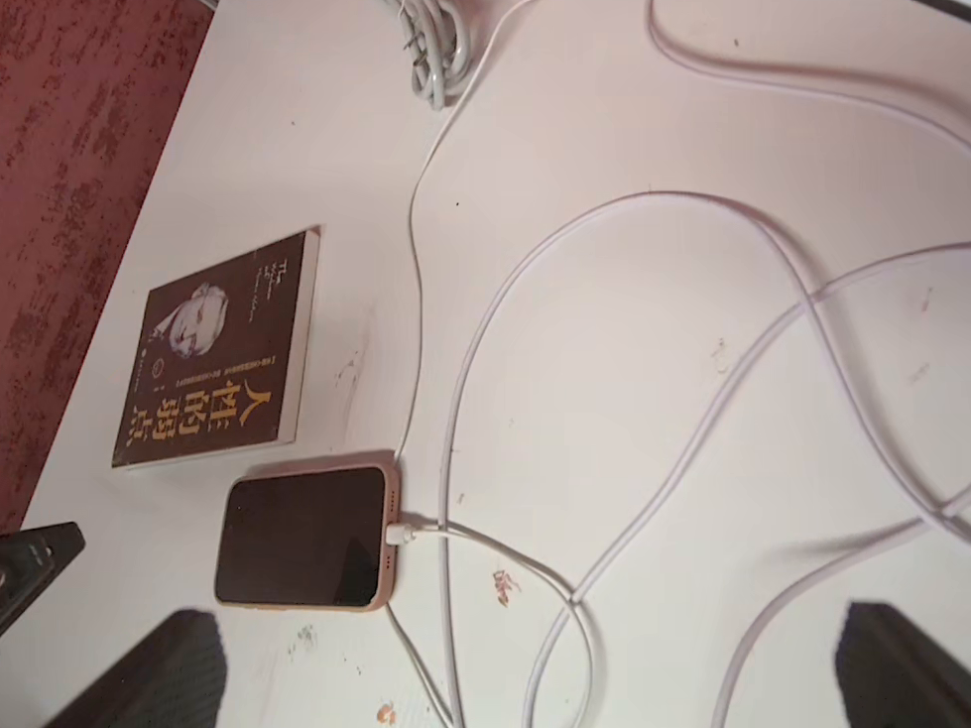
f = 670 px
Question: how far is the phone @ 304,553 in front of gripper along the direction its pointing
Answer: Something like 22.7 centimetres.

Question: In this wrist-cam shot, is the phone @ 304,553 on the left or the right side of the fingers?
Answer: Going by the photo, left.

